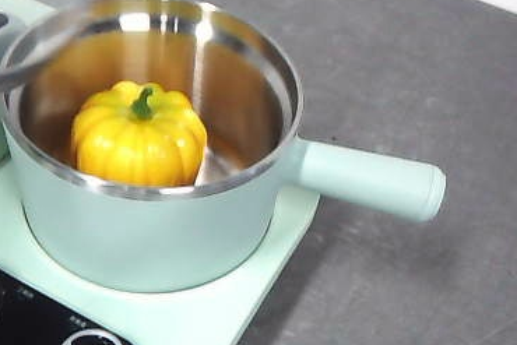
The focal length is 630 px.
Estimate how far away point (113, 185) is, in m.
0.28
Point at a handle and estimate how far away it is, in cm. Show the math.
Location: (393, 185)
Opposite edges: (298, 167), (443, 196)
Span in the image = sqrt((443 - 298)**2 + (196 - 167)**2) = 148 px
True span ~ 7.7 cm
Distance = focal length * true span / span in the image = 630 * 7.7 / 148 = 32.8 cm
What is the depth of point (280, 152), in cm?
30.8
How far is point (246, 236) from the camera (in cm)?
34.8
